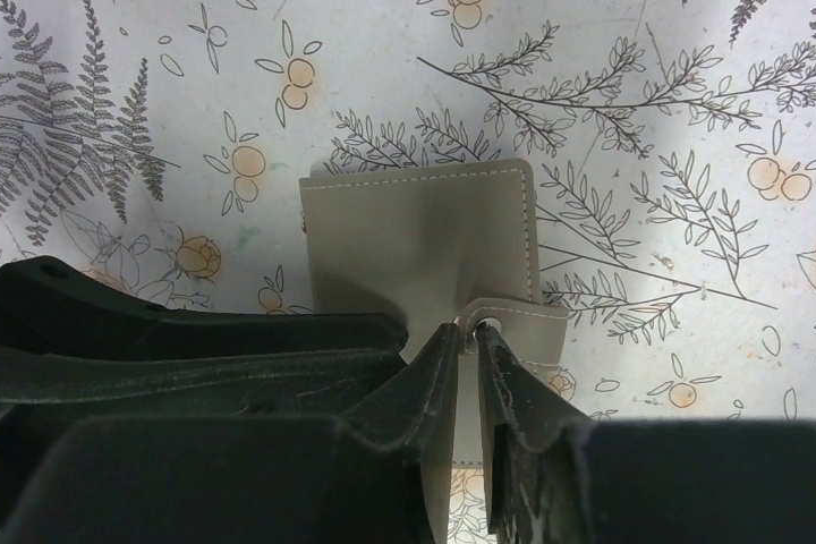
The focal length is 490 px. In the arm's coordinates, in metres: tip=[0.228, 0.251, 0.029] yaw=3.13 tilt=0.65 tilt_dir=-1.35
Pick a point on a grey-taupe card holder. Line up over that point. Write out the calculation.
Grey-taupe card holder: at (421, 232)
Where the gripper would land: (471, 331)
Offset right in the picture ~ -0.016 m
Offset up in the picture ~ 0.030 m
Picture right, in the arm's axes = (cos(yaw), sin(yaw)) = (cos(3.13), sin(3.13)) = (-1.000, 0.012)
Picture up, in the arm's axes = (-sin(yaw), cos(yaw)) = (-0.012, -1.000)
Move = offset right * picture right + offset up * picture up = -0.016 * (-1.000, 0.012) + 0.030 * (-0.012, -1.000) = (0.016, -0.030) m
Goal = tip + move = (0.228, 0.251) + (0.016, -0.030) = (0.244, 0.221) m
Length of the move = sqrt(0.016**2 + (-0.030)**2) = 0.034 m
Lined up before the move (within 0.02 m)? 0.034 >= 0.02, so no
